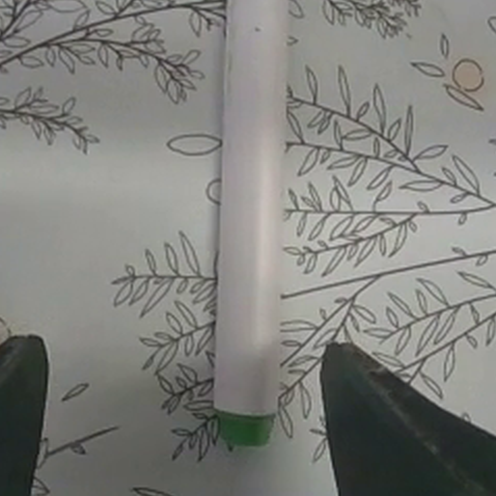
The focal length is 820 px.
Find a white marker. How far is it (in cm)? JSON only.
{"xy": [248, 154], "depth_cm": 16.6}
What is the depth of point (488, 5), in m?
0.181
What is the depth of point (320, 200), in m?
0.174
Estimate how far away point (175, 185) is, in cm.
16.8
